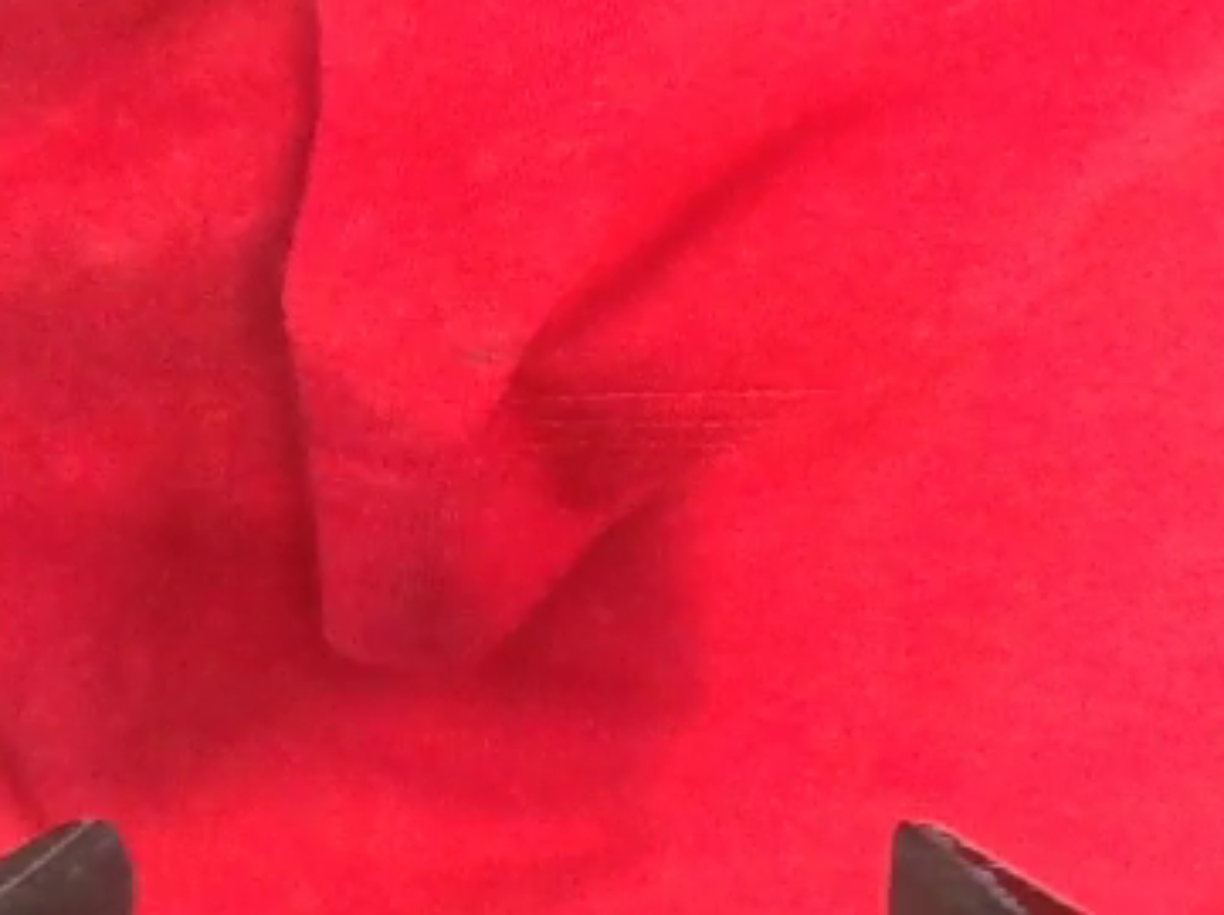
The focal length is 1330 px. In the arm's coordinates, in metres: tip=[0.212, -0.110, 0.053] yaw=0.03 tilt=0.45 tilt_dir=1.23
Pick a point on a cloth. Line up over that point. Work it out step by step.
Cloth: at (510, 377)
Where the gripper would land: (458, 674)
Error right in the picture ≈ 0.007 m
Error up in the picture ≈ 0.045 m
Picture right, in the arm's axes = (cos(yaw), sin(yaw)) = (cos(0.03), sin(0.03)) = (1.000, 0.030)
Picture up, in the arm's axes = (-sin(yaw), cos(yaw)) = (-0.030, 1.000)
Move = error right · picture right + error up · picture up = 0.007 · (1.000, 0.030) + 0.045 · (-0.030, 1.000) = (0.006, 0.045) m
Goal = tip + move = (0.212, -0.110) + (0.006, 0.045) = (0.218, -0.065) m
Distance to move = √(0.006² + 0.045²) = 0.045 m
Lined up to begin with (within 0.02 m)? 0.045 ≥ 0.02, so no
